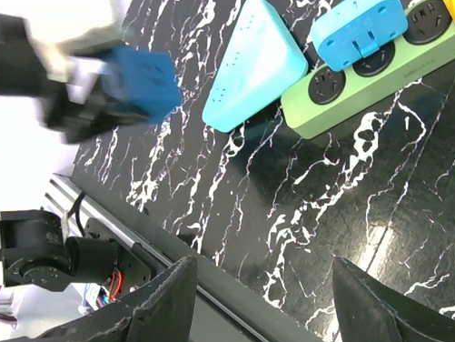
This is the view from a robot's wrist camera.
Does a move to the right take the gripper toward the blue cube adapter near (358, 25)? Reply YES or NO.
YES
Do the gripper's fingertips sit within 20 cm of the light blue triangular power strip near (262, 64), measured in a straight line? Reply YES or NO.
NO
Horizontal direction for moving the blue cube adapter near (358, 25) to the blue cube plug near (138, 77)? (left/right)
left
